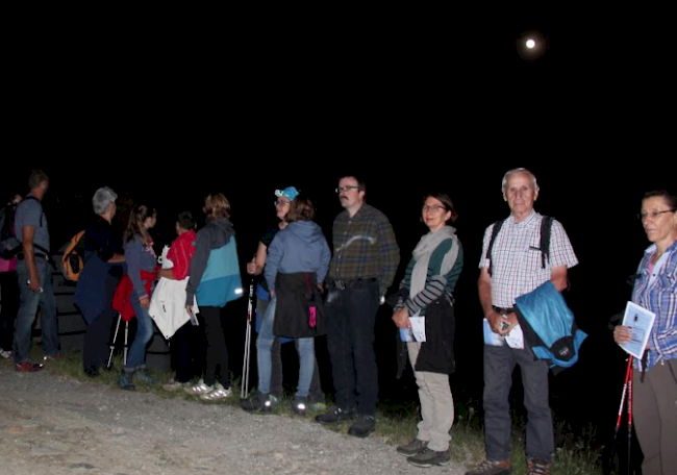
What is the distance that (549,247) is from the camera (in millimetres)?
4738

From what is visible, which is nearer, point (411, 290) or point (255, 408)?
point (411, 290)

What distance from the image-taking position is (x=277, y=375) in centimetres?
690

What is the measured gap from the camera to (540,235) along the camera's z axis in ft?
15.7

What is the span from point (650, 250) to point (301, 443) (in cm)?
292

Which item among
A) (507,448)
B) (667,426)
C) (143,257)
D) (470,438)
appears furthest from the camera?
(143,257)

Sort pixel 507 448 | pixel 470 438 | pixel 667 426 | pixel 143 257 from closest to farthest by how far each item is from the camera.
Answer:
pixel 667 426 → pixel 507 448 → pixel 470 438 → pixel 143 257

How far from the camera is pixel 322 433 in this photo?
6.00 meters

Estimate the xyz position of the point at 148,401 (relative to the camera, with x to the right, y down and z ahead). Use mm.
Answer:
(-1791, 1546, 6988)

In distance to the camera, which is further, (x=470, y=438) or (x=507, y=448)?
(x=470, y=438)

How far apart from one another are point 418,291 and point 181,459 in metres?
2.06

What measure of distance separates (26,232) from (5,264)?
82cm

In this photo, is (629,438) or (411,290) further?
(411,290)

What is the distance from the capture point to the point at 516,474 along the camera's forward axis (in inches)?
202

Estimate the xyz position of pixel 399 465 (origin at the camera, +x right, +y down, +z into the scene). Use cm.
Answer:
(44, 163, 530)

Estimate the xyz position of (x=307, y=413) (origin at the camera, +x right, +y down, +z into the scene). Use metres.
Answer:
(-0.27, 1.56, 6.59)

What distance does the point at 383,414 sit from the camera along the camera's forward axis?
286 inches

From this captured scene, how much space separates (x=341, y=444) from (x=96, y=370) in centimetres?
345

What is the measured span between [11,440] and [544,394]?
375 centimetres

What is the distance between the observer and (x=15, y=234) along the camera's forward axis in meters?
8.27

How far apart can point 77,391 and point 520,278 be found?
4681mm

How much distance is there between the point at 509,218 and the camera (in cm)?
507

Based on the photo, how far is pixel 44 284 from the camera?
8.45 meters
